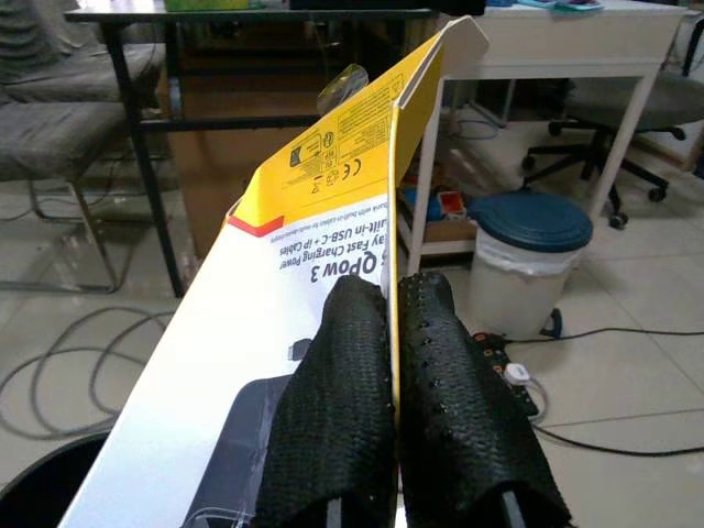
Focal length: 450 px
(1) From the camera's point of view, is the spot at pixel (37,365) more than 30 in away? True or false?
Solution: true
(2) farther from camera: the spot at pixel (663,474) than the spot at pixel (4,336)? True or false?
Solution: false
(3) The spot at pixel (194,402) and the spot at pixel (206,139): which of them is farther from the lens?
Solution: the spot at pixel (206,139)
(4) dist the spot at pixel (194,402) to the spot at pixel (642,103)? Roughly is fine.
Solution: around 51 in
